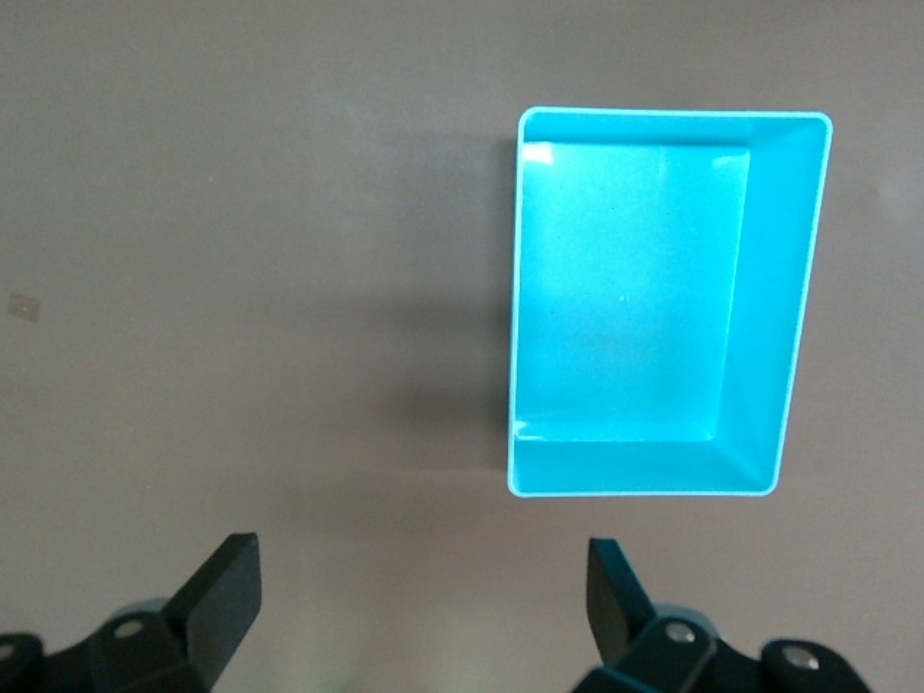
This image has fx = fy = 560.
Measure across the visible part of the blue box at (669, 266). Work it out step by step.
Physical size ≈ 31.6 cm
Edge pixels: (664, 492), (674, 111)
Size in the image = √((674 − 664)² + (492 − 111)²) = 381 px
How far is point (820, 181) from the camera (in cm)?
42.7
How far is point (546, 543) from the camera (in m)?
0.610
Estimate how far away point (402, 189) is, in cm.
52.3
